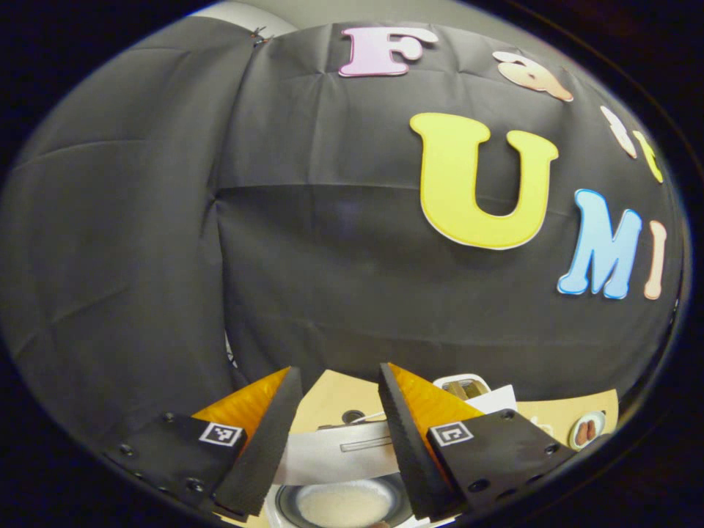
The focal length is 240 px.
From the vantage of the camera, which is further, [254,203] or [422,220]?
[254,203]

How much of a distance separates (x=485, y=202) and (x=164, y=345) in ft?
2.449

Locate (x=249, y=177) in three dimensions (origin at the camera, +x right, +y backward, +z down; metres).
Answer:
(-0.238, -0.481, -0.235)

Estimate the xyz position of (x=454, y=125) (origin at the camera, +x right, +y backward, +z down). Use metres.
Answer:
(0.180, -0.309, -0.268)

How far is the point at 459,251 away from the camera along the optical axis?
37.3 cm

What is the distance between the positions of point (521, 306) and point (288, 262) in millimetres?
491

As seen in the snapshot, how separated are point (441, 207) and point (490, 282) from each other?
0.173 metres

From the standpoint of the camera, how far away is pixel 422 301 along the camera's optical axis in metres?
0.423

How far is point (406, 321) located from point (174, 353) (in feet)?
1.774

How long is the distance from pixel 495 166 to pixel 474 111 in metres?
0.125

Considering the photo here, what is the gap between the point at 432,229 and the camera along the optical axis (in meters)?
0.379

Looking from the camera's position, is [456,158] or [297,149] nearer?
[456,158]

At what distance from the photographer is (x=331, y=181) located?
42.6 centimetres

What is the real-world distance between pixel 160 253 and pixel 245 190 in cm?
24.9

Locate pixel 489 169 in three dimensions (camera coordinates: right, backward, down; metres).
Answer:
(0.246, -0.333, -0.189)

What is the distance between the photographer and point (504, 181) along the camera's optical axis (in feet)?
1.090

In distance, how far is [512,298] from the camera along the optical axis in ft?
1.178

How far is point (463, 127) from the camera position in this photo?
30.4 centimetres

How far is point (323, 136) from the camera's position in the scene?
401 millimetres

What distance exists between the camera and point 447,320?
41.6cm

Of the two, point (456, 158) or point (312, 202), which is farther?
point (312, 202)
